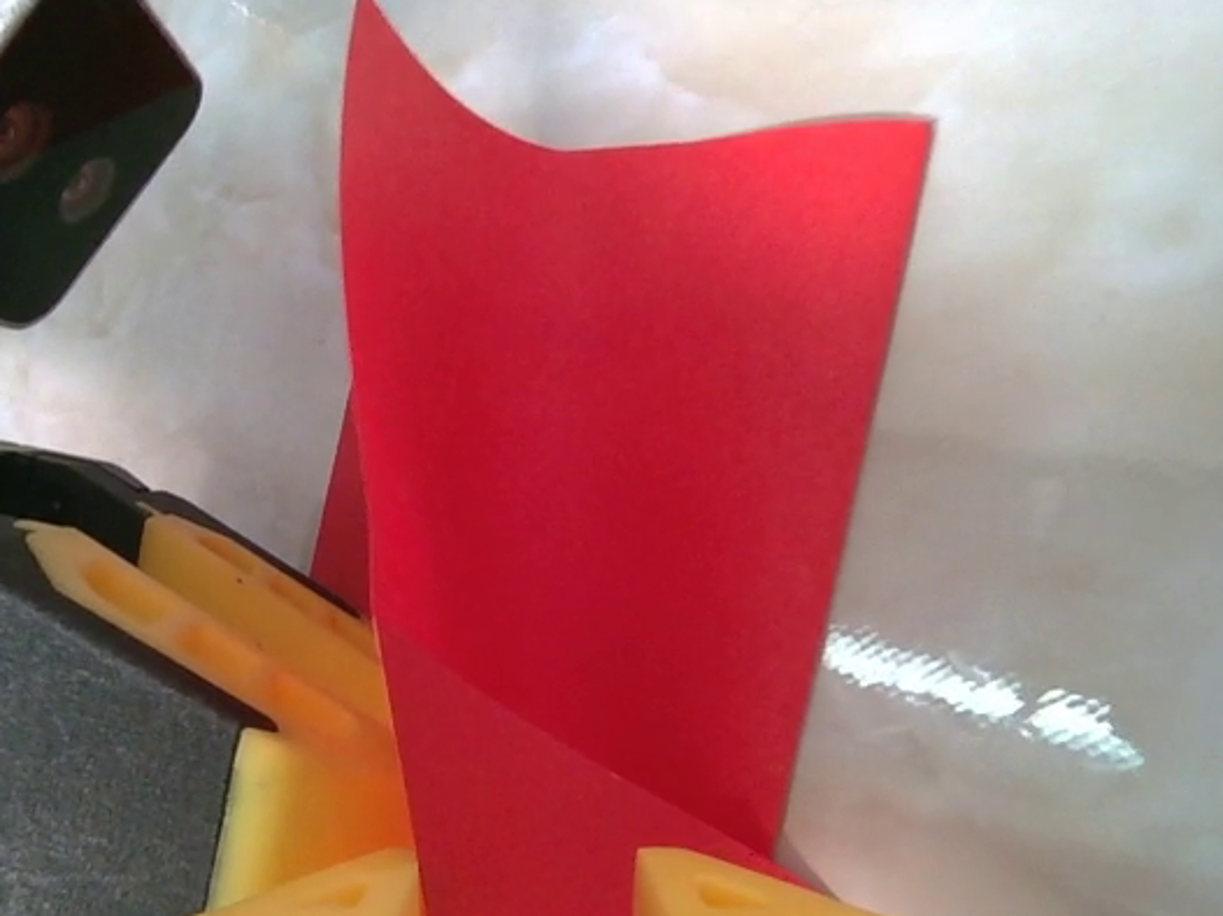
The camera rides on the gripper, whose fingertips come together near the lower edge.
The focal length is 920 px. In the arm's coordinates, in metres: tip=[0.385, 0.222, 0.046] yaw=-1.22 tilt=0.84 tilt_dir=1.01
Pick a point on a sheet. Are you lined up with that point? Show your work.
Sheet: at (624, 445)
Going straight down, the gripper lands at: (642, 861)
Offset right in the image ≈ -0.003 m
Offset up in the image ≈ 0.055 m
Image right, in the arm's axes = (cos(yaw), sin(yaw)) = (cos(-1.22), sin(-1.22)) = (0.344, -0.939)
Image up, in the arm's axes = (-sin(yaw), cos(yaw)) = (0.939, 0.344)
Move = offset right × image right + offset up × image up = -0.003 × (0.344, -0.939) + 0.055 × (0.939, 0.344) = (0.051, 0.022) m
New position = tip + move = (0.385, 0.222) + (0.051, 0.022) = (0.436, 0.244) m
Distance to move = √(0.051² + 0.022²) = 0.056 m
Lined up (within 0.02 m)? 0.056 ≥ 0.02, so no
